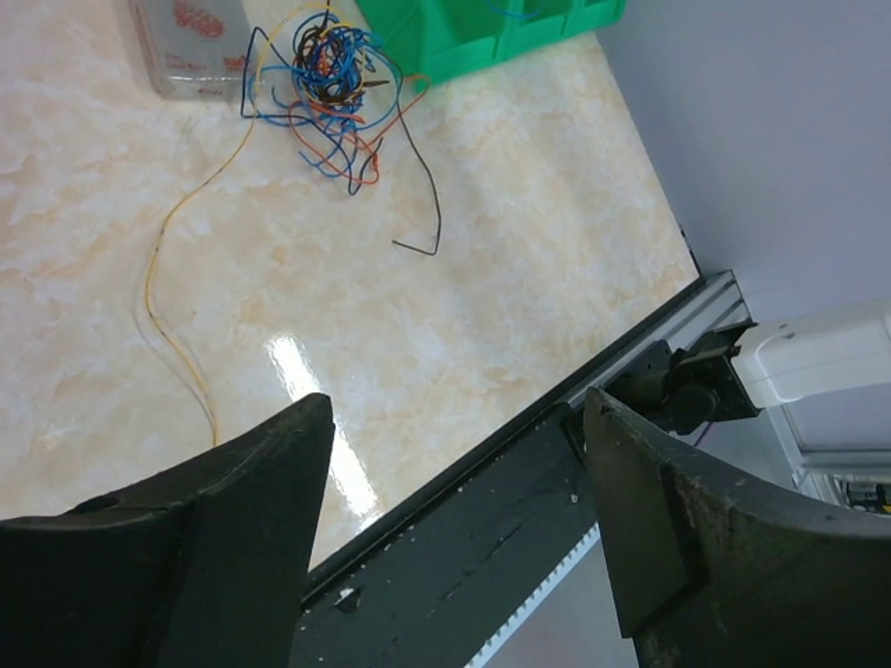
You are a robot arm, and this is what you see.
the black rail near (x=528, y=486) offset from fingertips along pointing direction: 129 mm.
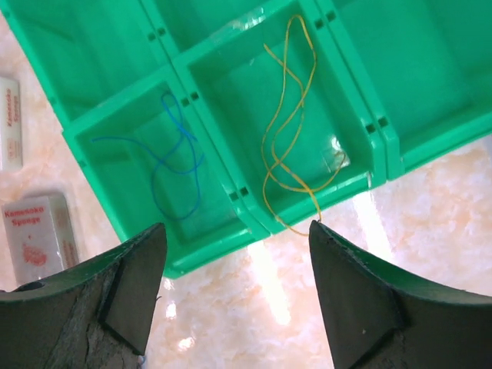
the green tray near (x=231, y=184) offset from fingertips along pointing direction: 85 mm.
